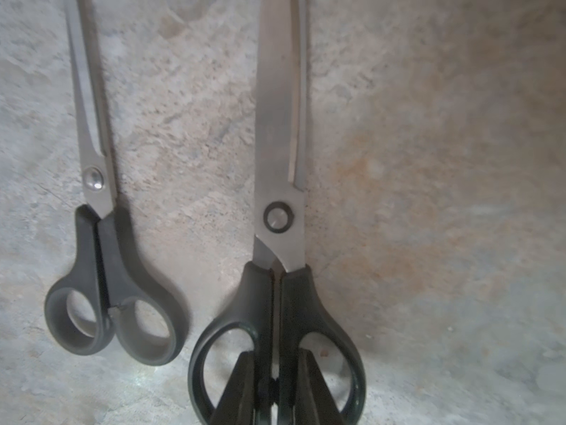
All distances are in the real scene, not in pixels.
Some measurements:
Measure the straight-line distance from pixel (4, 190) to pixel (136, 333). The Euclidean distance from pixel (4, 190) to pixel (136, 333) measures 8.6cm.
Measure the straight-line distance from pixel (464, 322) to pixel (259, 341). The Euclidean distance from pixel (464, 322) to pixel (259, 341) measures 7.5cm.
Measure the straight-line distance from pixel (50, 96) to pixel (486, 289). The Euclidean distance from pixel (50, 96) to pixel (486, 289) measures 17.7cm.
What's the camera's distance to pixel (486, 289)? From the lens, pixel (486, 289) is about 8.5cm away.
